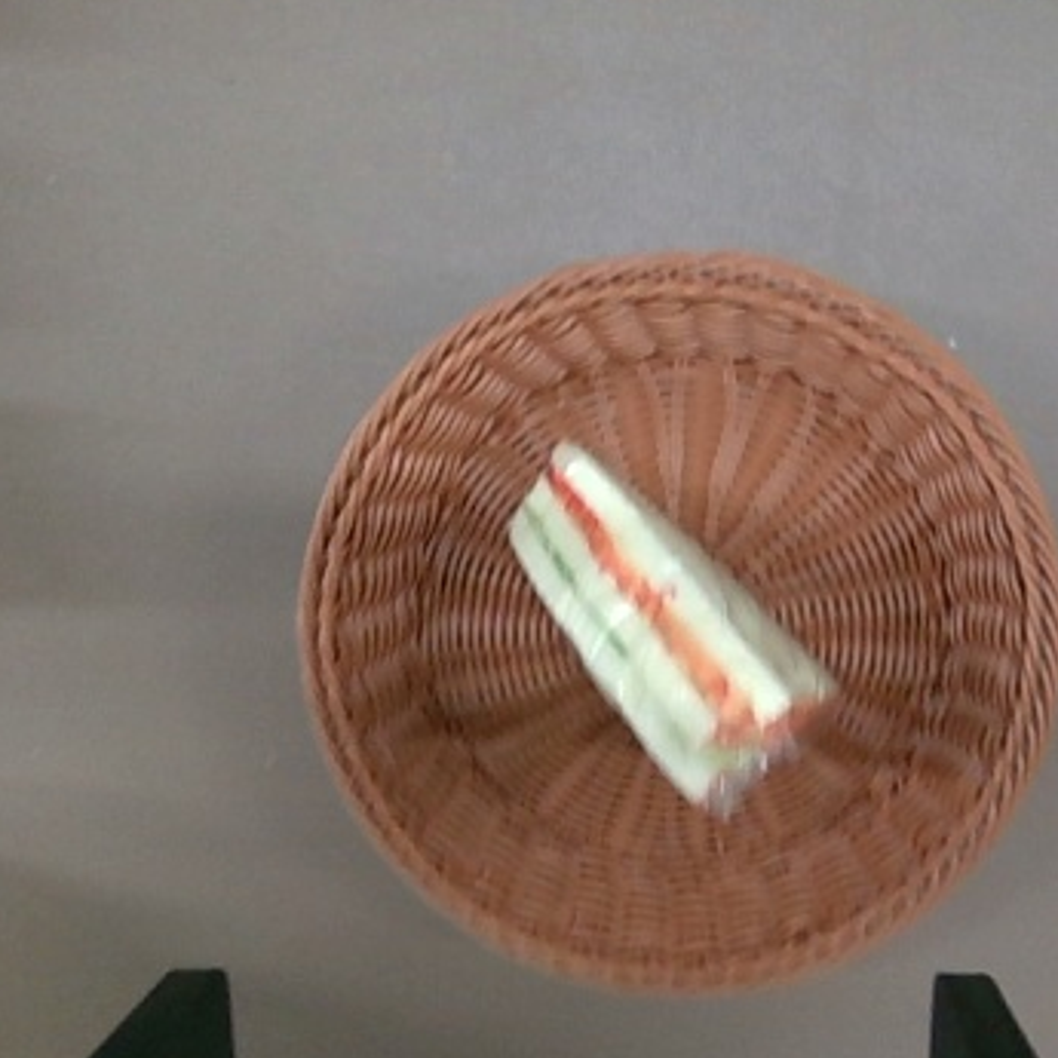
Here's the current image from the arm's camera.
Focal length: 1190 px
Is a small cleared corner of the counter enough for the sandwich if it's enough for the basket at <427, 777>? yes
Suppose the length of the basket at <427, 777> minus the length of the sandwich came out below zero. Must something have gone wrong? yes
